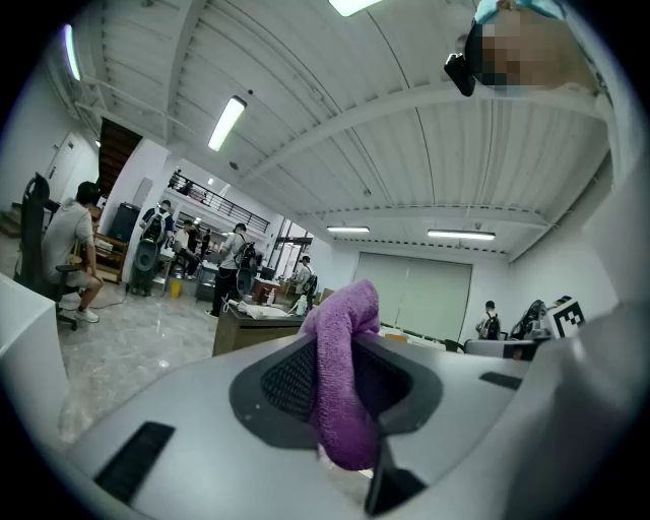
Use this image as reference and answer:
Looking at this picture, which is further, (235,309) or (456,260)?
(456,260)

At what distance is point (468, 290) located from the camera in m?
3.12

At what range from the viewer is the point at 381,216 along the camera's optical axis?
2.91 meters

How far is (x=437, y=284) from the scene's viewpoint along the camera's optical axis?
11.987ft

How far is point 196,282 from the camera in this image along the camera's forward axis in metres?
2.69

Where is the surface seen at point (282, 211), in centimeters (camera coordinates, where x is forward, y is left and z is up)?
(406.2, 123.4, 132.8)

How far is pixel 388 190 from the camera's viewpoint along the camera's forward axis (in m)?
2.33

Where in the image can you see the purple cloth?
[343, 406]

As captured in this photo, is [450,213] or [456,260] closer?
[450,213]

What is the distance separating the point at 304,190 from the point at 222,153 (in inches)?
70.95

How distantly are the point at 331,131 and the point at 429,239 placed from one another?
11.342 ft

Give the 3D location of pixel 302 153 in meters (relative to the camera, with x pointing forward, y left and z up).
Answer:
(2.042, 0.383, 1.601)

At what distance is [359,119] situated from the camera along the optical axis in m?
1.17

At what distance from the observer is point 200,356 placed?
1.19 meters

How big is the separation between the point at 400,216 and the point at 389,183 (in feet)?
2.43

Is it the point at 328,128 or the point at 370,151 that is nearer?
the point at 328,128

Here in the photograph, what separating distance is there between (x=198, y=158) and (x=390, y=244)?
17.763 feet

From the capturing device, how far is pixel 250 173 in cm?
268.9
